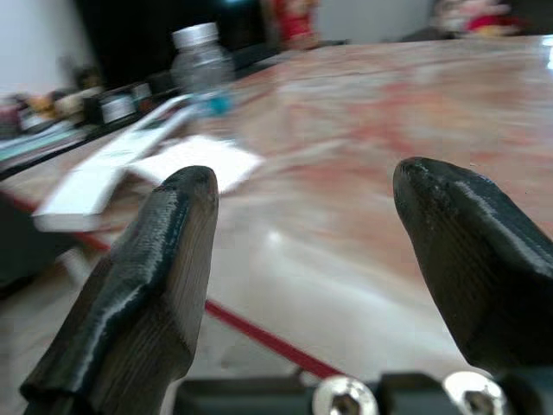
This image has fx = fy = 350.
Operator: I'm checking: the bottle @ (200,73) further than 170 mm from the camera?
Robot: Yes.
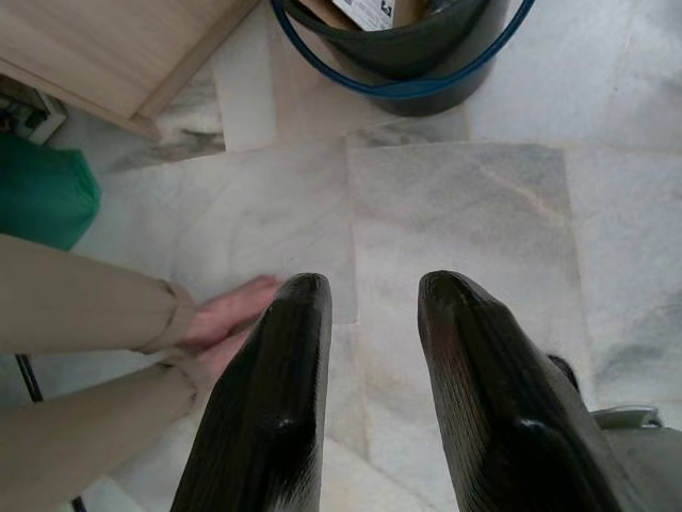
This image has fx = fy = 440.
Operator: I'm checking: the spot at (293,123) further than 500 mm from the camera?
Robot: Yes.
